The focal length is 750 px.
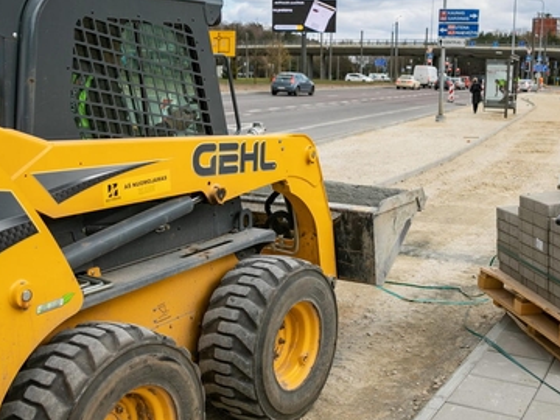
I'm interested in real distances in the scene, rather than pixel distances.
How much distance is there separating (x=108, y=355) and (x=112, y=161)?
1.01 meters

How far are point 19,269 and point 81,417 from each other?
66cm

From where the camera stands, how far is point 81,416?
124 inches

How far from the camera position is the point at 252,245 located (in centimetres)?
487

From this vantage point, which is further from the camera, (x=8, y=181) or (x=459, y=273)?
(x=459, y=273)

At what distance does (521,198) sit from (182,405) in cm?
366

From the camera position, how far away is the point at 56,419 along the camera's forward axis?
10.1ft

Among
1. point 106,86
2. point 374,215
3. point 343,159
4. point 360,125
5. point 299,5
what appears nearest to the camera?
point 106,86

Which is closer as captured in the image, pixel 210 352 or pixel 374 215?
pixel 210 352

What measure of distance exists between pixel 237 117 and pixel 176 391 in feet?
7.45

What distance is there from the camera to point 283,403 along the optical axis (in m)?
4.65

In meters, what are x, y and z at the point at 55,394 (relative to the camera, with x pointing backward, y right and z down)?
(-3.12, -0.91, 0.75)

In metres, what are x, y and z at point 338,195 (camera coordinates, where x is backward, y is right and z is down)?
(-6.98, 0.54, -0.14)

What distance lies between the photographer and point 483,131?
84.4ft

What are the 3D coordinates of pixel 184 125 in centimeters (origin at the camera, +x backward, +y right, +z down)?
(-457, -57, -51)

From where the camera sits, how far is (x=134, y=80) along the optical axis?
4219 millimetres

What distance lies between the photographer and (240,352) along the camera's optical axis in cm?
432

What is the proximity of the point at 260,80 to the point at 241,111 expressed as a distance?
44.4 metres

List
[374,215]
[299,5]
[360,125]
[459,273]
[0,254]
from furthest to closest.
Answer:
[299,5] > [360,125] > [459,273] > [374,215] > [0,254]

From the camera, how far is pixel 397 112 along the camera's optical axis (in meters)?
35.4

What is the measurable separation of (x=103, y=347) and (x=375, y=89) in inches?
2630

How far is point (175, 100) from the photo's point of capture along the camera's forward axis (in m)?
4.50
